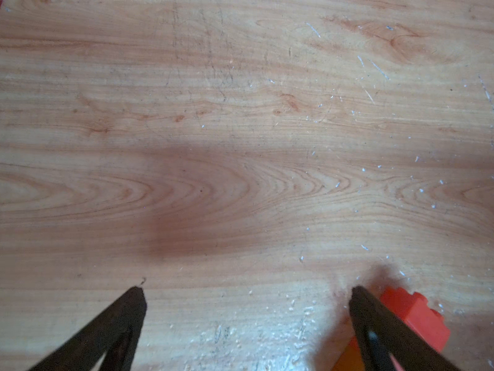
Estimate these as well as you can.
the red brick near (x=412, y=311) left/right from fingers: Right 12 centimetres.
the red brick near (x=412, y=311) above/below tool axis (wrist cam): Down 6 centimetres.
